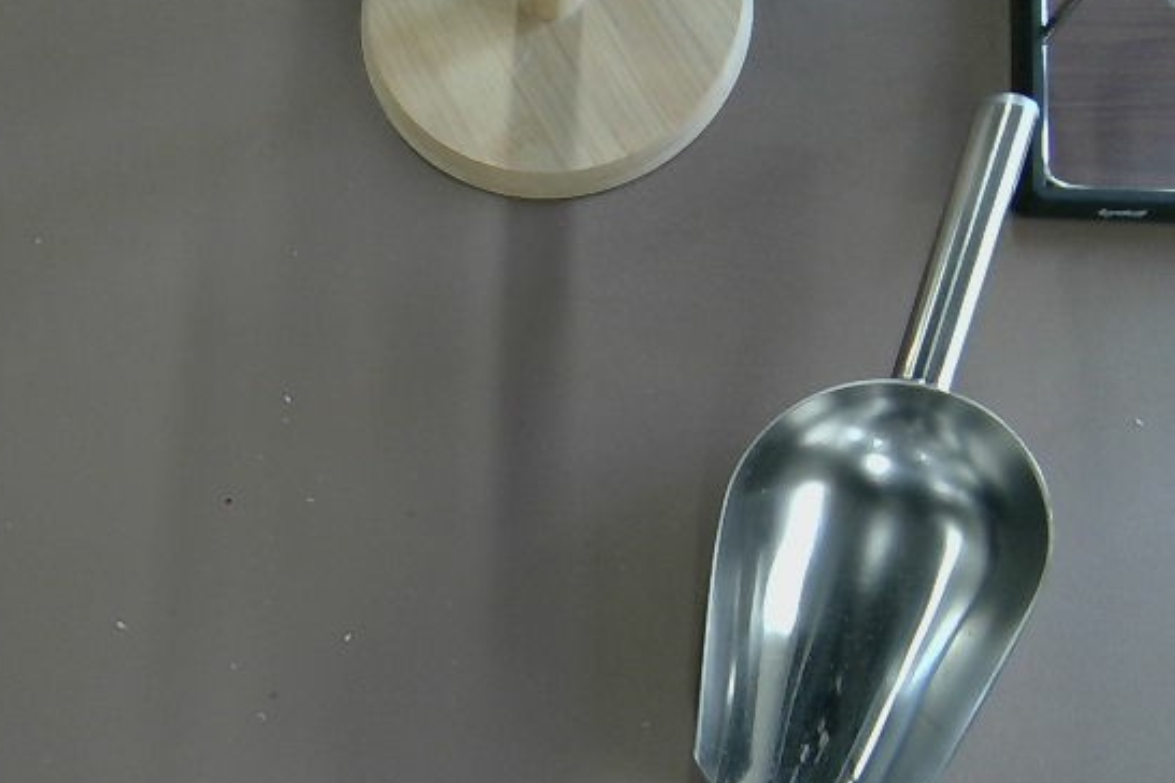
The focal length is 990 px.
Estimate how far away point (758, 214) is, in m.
0.371
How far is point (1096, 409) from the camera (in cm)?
34.6
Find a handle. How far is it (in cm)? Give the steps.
Position in the image: (999, 138)
Opposite edges: (920, 382), (1013, 96)
Size in the image = √((1013 − 920)² + (382 − 96)²) = 301 px
Physical size ≈ 9.1 cm
Distance = focal length × physical size ÷ size in the image = 990 × 9.1 ÷ 301 = 29.9 cm
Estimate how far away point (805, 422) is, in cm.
31.3
